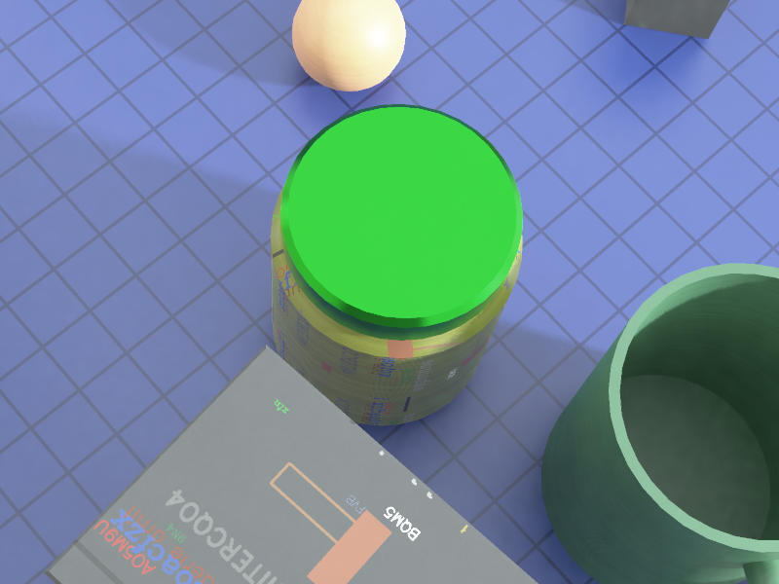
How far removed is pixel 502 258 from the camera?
0.38 meters

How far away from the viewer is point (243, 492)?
11.12 inches

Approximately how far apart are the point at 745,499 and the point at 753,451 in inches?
0.67

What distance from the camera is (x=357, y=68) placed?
1.561 ft

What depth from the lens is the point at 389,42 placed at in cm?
47.6

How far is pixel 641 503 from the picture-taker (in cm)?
36.6

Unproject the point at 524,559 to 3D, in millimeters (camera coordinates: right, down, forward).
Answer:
(44, 86, 451)

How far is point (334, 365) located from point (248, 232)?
0.304ft

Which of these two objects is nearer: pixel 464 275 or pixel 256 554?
pixel 256 554

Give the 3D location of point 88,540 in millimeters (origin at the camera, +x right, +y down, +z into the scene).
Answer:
(-60, 49, 277)

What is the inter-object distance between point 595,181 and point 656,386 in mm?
79

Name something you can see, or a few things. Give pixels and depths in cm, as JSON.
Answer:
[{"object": "ball", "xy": [349, 41], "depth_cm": 47.0}]

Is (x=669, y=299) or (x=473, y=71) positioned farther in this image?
(x=473, y=71)

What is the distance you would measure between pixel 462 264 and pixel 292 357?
0.08 metres

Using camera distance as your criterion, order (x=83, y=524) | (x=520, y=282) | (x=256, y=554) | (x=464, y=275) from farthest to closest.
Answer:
(x=520, y=282)
(x=83, y=524)
(x=464, y=275)
(x=256, y=554)

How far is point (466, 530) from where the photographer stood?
28.3cm

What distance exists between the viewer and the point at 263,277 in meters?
0.48

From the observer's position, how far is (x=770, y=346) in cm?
41.9
